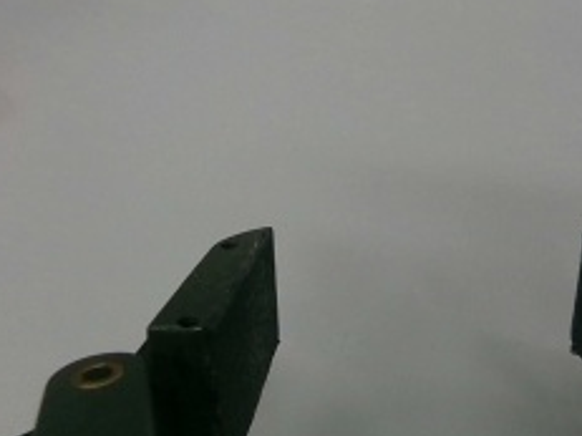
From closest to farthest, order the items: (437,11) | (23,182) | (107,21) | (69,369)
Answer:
(69,369) → (23,182) → (437,11) → (107,21)

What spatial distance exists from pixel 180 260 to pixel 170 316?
0.261 feet

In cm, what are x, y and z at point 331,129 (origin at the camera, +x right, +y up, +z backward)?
(1.3, 2.8, -17.3)

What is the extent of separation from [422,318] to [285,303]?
3.3 cm

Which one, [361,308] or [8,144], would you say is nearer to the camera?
[361,308]

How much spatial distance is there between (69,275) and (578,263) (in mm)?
130

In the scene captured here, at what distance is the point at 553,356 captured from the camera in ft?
0.363

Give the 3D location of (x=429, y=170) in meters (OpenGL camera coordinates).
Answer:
(0.040, 0.014, -0.153)

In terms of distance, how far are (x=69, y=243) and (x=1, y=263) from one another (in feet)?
0.060

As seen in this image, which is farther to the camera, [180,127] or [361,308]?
[180,127]

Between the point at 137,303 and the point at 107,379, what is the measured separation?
78 mm

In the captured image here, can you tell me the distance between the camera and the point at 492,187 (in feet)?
0.473

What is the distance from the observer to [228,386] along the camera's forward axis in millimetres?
73

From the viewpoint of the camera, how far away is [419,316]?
12.4 cm

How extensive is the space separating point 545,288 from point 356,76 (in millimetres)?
100

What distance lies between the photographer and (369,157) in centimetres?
16.1

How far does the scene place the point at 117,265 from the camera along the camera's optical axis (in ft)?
0.503

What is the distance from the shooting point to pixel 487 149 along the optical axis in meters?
0.154

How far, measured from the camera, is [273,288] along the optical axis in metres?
0.099

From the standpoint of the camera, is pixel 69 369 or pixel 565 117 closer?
pixel 69 369

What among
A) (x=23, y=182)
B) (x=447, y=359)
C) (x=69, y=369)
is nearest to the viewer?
(x=69, y=369)

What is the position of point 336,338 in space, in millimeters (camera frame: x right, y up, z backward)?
(11, -28, -125)

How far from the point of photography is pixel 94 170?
0.182 m
